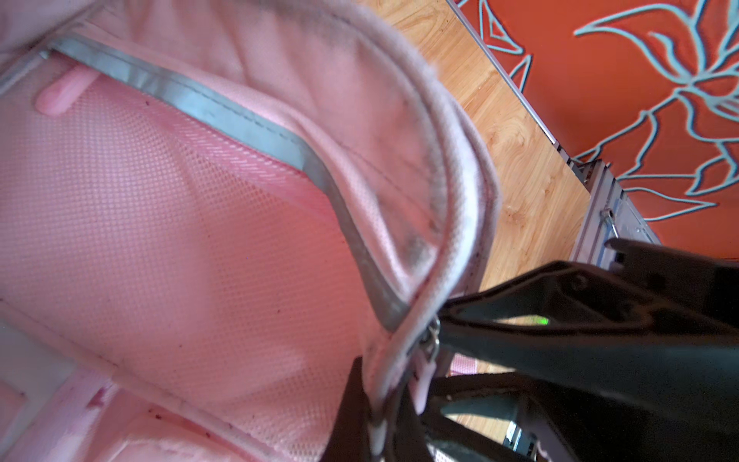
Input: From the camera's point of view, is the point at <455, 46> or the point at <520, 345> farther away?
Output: the point at <455, 46>
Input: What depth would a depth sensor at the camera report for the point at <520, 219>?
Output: 35.7 cm
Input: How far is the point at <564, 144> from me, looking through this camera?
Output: 49.9 cm
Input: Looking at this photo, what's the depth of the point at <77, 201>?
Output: 12.0 cm
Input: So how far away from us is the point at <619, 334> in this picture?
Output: 7.0 cm
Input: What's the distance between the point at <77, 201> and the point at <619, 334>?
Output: 21.4 cm
